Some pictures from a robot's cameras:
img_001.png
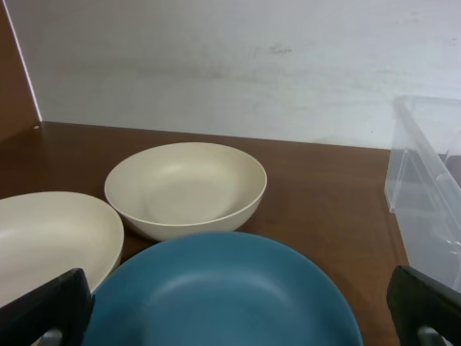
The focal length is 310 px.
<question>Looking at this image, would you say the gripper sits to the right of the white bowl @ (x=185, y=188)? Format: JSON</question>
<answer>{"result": true}</answer>
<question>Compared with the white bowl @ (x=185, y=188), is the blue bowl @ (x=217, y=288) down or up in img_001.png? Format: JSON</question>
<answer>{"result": "down"}</answer>
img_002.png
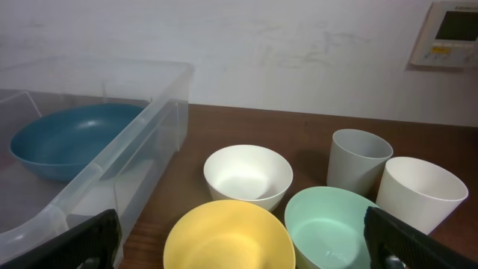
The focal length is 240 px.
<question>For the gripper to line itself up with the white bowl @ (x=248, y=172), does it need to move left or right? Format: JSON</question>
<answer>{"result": "right"}</answer>
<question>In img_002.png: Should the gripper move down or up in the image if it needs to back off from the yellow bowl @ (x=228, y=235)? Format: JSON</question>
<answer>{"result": "up"}</answer>
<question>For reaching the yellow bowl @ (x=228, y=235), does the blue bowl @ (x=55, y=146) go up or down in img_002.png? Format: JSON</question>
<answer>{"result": "down"}</answer>
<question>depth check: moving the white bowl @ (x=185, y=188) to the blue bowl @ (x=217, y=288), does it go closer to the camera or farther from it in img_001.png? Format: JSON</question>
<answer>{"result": "closer"}</answer>
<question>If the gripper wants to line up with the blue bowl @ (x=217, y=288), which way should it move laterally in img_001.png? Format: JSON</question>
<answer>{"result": "left"}</answer>
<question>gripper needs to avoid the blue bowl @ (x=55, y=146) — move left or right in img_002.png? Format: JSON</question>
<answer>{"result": "right"}</answer>
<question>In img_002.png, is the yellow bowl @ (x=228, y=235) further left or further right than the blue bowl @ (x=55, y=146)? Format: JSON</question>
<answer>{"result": "right"}</answer>
